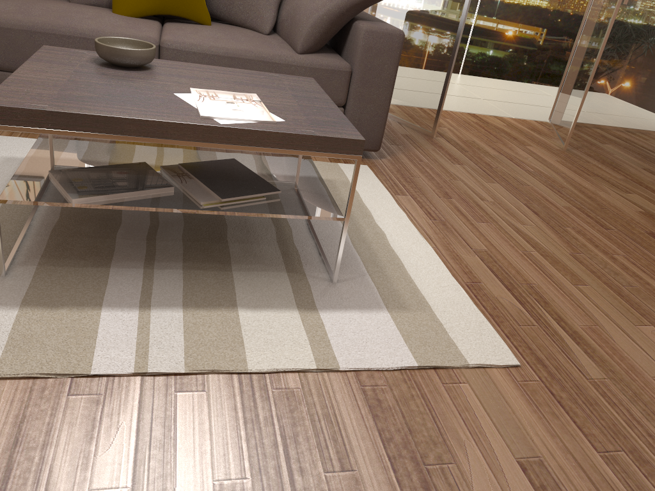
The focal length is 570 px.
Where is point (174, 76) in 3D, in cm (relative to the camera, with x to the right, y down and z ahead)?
(-58, -64, 216)

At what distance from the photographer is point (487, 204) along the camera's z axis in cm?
310

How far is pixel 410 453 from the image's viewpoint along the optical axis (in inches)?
56.4

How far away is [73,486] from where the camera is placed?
1.20 meters

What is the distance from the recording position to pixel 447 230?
106 inches

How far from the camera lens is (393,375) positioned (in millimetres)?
1690

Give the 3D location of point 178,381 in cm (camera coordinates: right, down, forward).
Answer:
(-40, 37, 152)

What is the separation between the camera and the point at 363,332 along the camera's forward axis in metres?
1.84

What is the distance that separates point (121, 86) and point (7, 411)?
3.58 feet

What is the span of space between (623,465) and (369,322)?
828 mm

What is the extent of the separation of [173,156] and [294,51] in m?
1.22

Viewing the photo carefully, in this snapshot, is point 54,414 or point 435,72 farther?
point 435,72

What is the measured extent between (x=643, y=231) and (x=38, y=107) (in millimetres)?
2996

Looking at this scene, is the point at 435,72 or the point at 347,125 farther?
the point at 435,72

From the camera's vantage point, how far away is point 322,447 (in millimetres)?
1404

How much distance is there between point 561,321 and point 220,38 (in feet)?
7.30

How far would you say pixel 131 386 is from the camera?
1.48 m

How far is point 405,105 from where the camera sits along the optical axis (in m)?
4.29

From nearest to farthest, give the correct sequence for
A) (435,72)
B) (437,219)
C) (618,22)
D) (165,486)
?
1. (165,486)
2. (437,219)
3. (435,72)
4. (618,22)

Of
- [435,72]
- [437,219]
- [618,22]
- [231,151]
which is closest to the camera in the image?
[231,151]

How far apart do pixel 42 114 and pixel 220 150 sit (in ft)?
2.81

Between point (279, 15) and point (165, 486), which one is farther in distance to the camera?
point (279, 15)

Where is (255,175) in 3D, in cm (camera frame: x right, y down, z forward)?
(-27, -26, 213)
